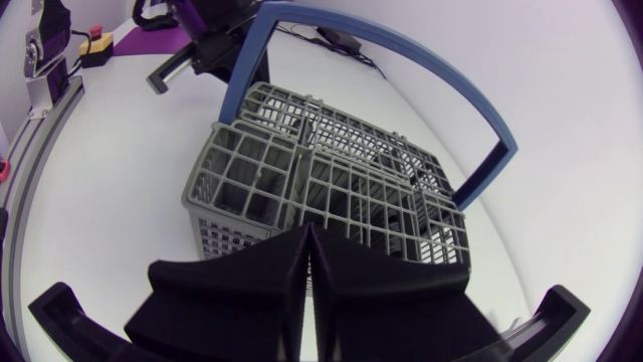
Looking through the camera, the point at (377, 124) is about 0.50 m away.
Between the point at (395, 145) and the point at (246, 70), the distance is 0.15 m.
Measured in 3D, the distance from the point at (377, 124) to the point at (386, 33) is 0.41 m.
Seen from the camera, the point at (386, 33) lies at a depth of 0.10 m.
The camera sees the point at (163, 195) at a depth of 0.21 m.
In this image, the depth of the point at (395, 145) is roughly 0.21 m.
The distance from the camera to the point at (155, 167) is 0.23 m.
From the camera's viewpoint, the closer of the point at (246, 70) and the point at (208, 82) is the point at (246, 70).
